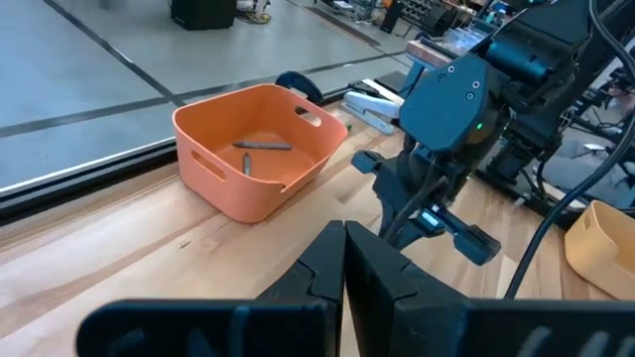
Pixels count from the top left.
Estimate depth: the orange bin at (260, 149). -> 18.5 in
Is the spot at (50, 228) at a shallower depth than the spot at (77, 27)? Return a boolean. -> True
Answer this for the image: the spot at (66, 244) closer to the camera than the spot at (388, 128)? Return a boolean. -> True
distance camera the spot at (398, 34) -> 222.2 in
